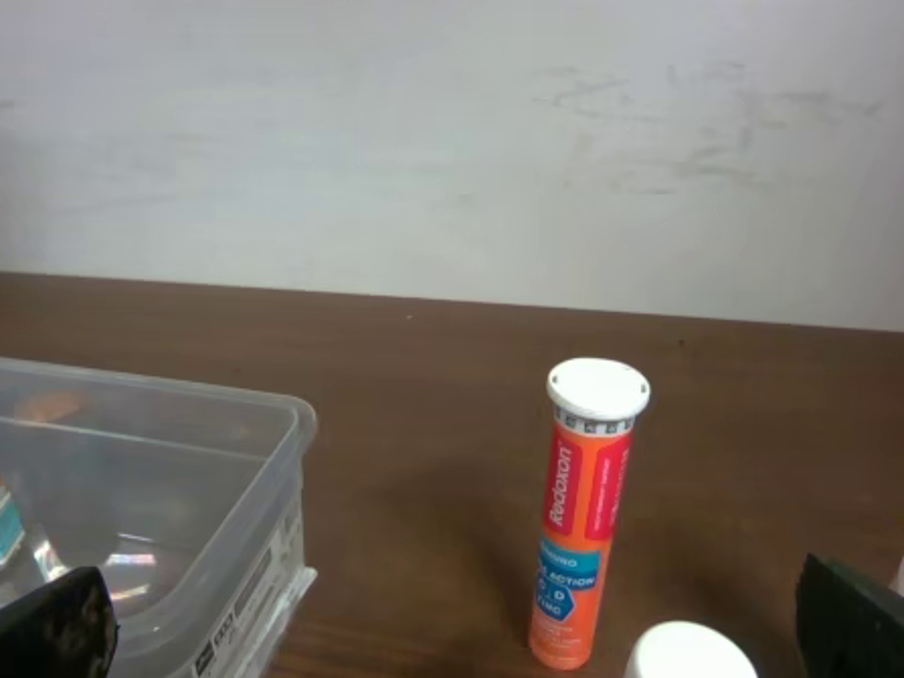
[request] Current distance from fingertips to the white cap located at (688, 676)? [cm] A rough figure will do. Just the number.
[reply] 9
[request] Current distance from fingertips to the container located at (599, 391)? [cm] A rough figure will do. Just the number.
[reply] 14
